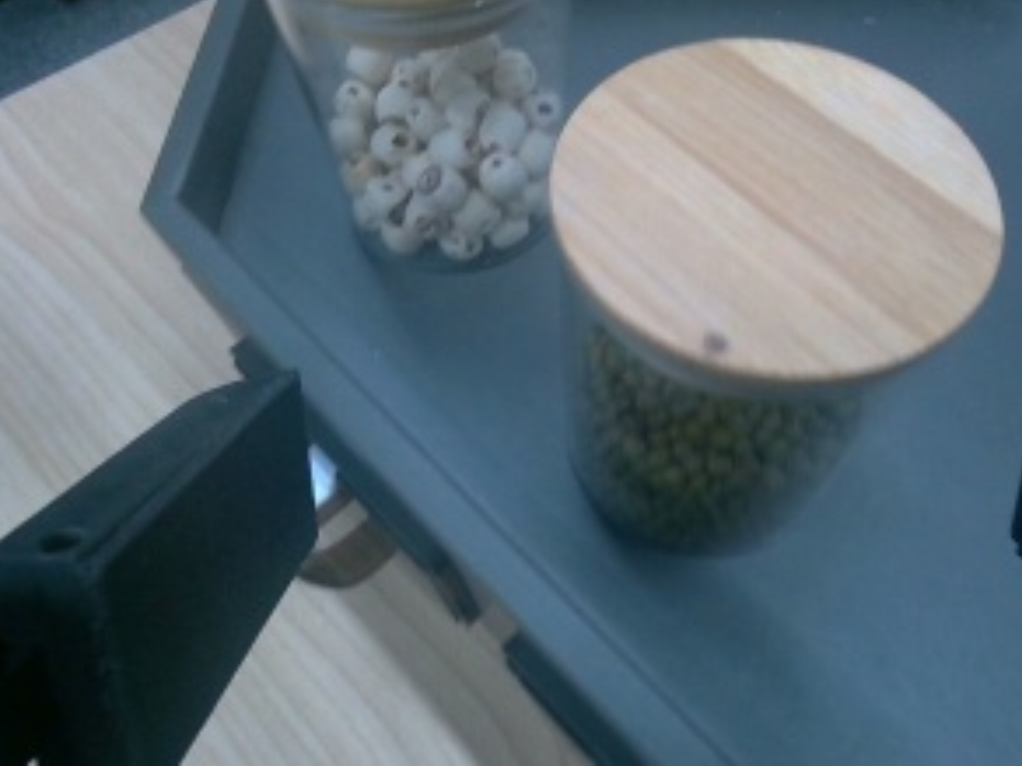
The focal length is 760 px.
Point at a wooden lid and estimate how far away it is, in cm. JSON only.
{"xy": [775, 204], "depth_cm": 10.7}
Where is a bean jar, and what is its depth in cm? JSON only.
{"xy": [421, 8], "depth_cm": 13.4}
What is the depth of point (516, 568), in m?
0.142
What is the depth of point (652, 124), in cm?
11.5
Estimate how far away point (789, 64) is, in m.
0.123
